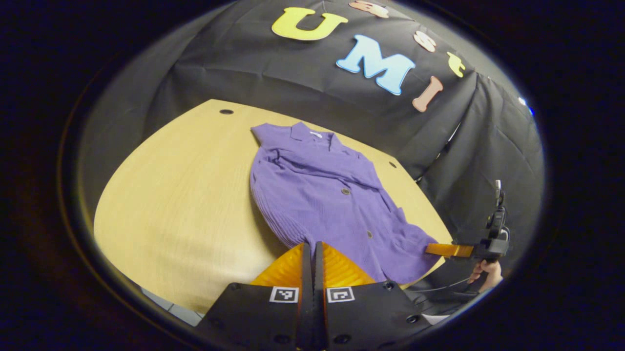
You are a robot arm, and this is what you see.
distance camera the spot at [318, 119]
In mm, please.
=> 772 mm
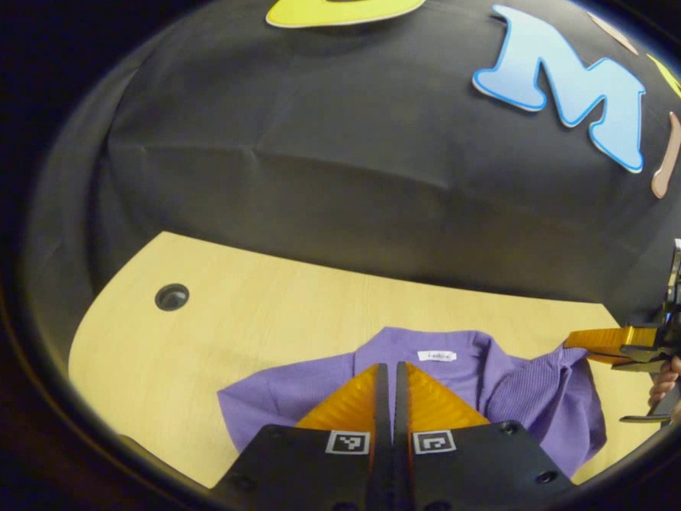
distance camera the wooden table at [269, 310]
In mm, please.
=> 316 mm
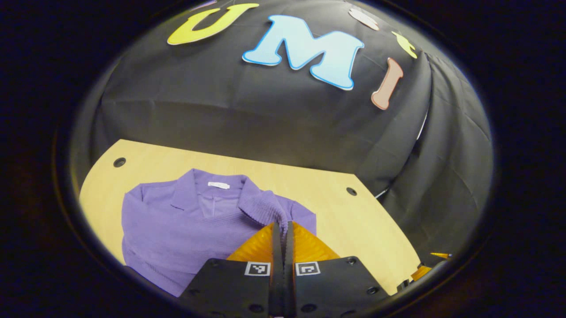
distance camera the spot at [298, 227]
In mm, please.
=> 125 mm
